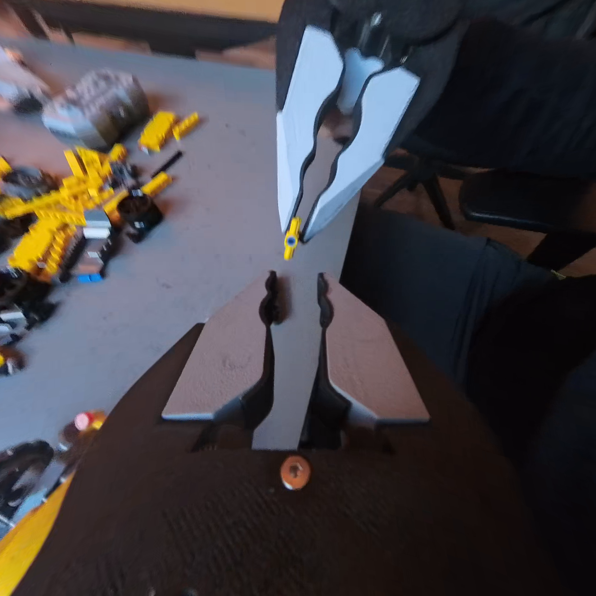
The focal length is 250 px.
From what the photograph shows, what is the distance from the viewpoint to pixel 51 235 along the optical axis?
219 millimetres

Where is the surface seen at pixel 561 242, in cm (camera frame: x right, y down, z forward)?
(35.7, -7.5, 33.9)

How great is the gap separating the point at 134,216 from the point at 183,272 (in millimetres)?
65

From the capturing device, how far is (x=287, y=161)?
14.1 centimetres

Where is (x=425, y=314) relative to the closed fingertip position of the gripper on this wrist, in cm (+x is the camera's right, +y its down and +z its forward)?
(14.5, 3.4, 13.2)

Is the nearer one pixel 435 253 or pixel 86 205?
pixel 86 205

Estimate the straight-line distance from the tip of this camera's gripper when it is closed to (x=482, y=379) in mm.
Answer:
207

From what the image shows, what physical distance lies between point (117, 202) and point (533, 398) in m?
0.36

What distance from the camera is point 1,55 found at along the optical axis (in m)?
0.32

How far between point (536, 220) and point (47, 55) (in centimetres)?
69.9

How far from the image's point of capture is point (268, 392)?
74 millimetres

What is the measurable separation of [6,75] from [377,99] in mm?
452

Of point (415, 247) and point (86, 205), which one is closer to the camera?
point (86, 205)

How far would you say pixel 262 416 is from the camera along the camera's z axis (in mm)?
75

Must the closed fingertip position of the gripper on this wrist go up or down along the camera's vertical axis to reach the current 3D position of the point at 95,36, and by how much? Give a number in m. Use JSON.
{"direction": "up", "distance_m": 0.421}

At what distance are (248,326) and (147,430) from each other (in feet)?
0.14

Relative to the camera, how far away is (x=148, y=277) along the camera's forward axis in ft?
0.69

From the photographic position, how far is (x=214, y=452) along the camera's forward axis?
0.05 meters

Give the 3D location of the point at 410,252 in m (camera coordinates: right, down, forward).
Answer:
(0.144, -0.058, 0.320)

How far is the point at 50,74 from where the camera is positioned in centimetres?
34.9

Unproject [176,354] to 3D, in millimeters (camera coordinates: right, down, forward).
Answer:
(-39, 18, 81)

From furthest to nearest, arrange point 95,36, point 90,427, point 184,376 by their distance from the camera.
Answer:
point 95,36, point 90,427, point 184,376

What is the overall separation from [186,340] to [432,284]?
0.29 meters

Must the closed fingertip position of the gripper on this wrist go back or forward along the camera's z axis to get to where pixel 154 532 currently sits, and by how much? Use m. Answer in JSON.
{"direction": "back", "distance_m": 0.110}

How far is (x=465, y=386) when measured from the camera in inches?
9.63

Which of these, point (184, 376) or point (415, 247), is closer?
point (184, 376)

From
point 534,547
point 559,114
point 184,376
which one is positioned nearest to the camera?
point 534,547
